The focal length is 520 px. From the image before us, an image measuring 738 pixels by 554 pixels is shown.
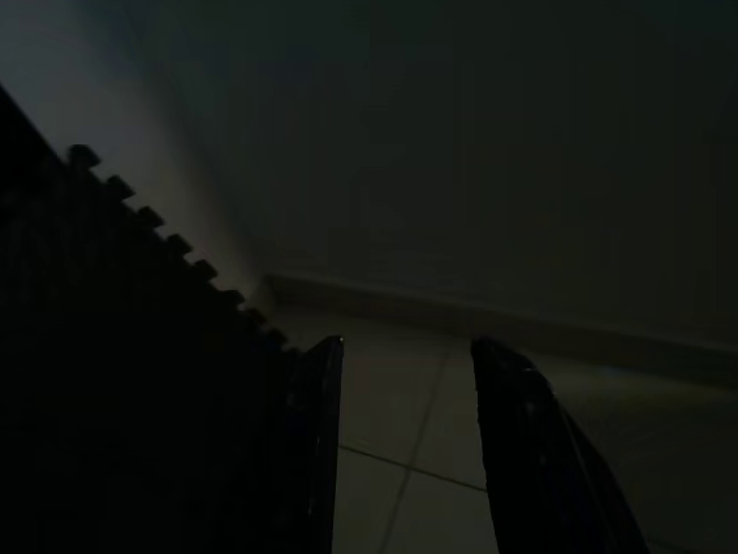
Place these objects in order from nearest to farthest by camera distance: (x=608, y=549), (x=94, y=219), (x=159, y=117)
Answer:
(x=608, y=549)
(x=94, y=219)
(x=159, y=117)

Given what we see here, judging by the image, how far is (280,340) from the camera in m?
0.836

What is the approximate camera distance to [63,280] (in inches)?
23.28

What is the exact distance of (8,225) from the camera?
55.8 cm

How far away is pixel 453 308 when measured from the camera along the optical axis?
87.8cm

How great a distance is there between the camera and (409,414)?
855 millimetres

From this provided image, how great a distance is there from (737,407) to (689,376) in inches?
3.15

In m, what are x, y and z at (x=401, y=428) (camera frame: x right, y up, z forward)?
(0.054, -0.244, 0.846)

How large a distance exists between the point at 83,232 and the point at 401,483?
22.19 inches

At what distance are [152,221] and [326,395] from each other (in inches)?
26.04

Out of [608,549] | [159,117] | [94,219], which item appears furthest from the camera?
[159,117]

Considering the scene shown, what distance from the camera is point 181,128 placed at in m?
0.792

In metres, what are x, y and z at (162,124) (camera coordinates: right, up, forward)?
(-0.299, 0.221, 0.774)

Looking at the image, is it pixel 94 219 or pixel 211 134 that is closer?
pixel 94 219

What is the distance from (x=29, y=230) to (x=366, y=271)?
18.76 inches

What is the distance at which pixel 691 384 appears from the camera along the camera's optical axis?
82.3 centimetres

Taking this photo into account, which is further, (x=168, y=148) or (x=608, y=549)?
(x=168, y=148)

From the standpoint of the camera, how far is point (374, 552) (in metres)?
0.764

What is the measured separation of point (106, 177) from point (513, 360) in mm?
659

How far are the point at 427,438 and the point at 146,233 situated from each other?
0.512 metres

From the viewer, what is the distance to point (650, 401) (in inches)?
32.27

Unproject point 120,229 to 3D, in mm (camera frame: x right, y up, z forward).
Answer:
(-304, 58, 652)

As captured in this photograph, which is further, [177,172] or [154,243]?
[177,172]
